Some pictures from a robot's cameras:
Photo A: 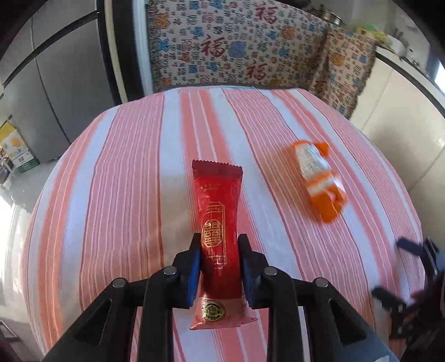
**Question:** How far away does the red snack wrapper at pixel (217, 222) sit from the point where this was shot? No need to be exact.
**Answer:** 113mm.

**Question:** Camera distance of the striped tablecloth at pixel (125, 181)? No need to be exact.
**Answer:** 167mm.

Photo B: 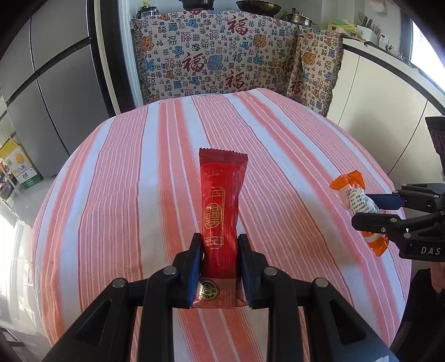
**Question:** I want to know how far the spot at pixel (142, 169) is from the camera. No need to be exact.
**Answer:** 223mm.

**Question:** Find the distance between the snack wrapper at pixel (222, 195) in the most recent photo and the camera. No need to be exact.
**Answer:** 126mm.

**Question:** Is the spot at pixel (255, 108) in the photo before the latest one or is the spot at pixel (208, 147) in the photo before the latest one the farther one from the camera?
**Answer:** The spot at pixel (255, 108) in the photo before the latest one.

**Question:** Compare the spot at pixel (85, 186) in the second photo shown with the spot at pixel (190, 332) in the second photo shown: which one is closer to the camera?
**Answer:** The spot at pixel (190, 332) in the second photo shown.

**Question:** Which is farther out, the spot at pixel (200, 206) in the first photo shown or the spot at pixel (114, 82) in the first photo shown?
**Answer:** The spot at pixel (114, 82) in the first photo shown.

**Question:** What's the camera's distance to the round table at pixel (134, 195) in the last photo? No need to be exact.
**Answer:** 193mm.

